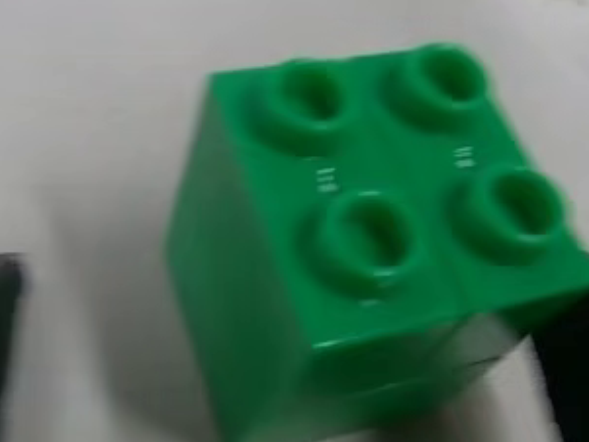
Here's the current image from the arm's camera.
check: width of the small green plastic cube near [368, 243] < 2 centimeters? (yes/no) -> no
